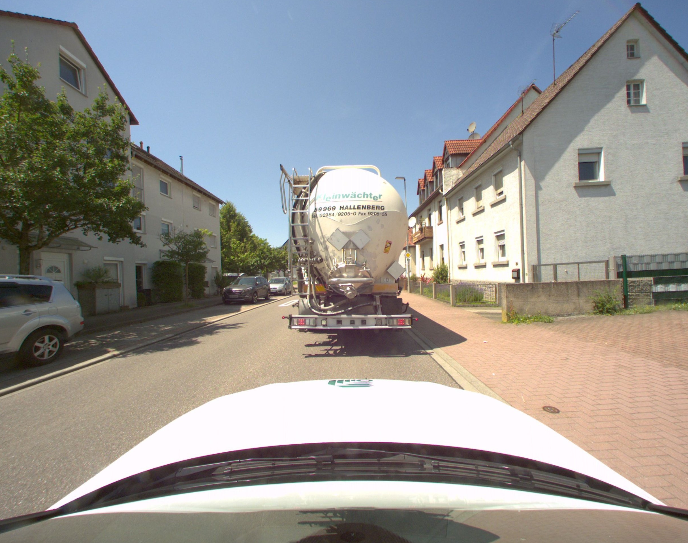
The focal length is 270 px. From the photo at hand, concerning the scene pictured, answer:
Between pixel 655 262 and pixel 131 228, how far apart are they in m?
15.6

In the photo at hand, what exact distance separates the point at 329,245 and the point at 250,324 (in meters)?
5.25

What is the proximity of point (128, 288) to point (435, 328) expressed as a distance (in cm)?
1483

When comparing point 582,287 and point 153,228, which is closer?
point 582,287

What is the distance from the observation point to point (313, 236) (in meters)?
5.47

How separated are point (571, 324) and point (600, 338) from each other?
1.48 m

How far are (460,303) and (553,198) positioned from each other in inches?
218

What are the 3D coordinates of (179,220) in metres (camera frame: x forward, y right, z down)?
(19.34, -11.46, -3.52)

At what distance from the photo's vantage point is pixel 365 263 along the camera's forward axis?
209 inches

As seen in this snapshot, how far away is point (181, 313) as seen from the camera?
12.5m

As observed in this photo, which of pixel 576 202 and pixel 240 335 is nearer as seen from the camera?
pixel 240 335

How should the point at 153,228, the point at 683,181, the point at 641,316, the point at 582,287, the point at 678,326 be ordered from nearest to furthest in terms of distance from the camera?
1. the point at 678,326
2. the point at 641,316
3. the point at 582,287
4. the point at 683,181
5. the point at 153,228

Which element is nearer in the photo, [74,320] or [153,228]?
[74,320]

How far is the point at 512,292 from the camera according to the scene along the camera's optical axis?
7.48 metres

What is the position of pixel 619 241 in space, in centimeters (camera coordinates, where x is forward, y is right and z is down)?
(1081, 1095, -117)

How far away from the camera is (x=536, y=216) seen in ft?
36.1

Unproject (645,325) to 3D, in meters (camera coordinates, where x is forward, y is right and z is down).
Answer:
(5.72, 6.37, 1.12)

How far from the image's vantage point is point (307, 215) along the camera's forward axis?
553cm

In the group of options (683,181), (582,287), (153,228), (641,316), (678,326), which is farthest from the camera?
(153,228)

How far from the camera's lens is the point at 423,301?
13387 mm

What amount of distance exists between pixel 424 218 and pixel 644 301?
62.9 ft

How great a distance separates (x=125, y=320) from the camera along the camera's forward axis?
982 cm

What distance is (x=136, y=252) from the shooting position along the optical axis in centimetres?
1530
